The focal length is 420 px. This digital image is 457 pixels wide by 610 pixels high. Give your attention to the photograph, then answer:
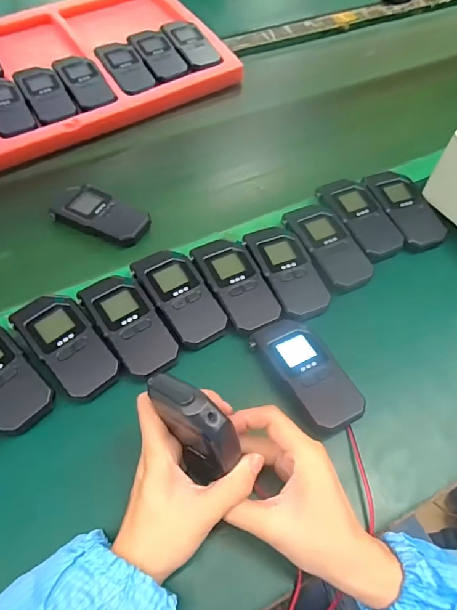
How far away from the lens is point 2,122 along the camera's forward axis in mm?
561

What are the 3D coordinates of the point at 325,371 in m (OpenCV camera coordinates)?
(0.090, 0.061, 0.391)

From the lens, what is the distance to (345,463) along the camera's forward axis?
377 millimetres

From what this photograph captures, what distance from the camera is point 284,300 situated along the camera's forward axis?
0.438 m

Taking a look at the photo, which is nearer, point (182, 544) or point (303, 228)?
point (182, 544)

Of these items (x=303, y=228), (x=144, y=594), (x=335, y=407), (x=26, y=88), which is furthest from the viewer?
(x=26, y=88)

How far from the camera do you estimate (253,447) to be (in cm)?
32.7

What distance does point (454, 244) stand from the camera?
493 millimetres

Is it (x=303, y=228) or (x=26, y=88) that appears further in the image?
(x=26, y=88)

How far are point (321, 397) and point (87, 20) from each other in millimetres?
698

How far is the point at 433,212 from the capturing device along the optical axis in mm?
505

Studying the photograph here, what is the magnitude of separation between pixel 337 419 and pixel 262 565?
0.129 meters

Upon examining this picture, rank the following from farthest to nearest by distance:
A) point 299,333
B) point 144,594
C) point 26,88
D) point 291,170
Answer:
point 291,170 > point 26,88 > point 299,333 > point 144,594

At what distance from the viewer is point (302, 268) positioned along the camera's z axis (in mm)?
458

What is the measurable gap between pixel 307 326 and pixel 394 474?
0.153m

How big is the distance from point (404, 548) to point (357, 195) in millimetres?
379

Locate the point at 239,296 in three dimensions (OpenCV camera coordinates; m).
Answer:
(0.012, -0.009, 0.439)

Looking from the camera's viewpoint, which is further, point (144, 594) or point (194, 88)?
point (194, 88)

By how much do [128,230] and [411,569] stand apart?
411 mm

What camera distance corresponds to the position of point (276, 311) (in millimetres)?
433

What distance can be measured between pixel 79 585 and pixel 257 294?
11.22 inches

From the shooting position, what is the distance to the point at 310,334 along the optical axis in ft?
1.370

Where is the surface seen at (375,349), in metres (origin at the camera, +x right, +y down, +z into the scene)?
(0.148, 0.044, 0.426)
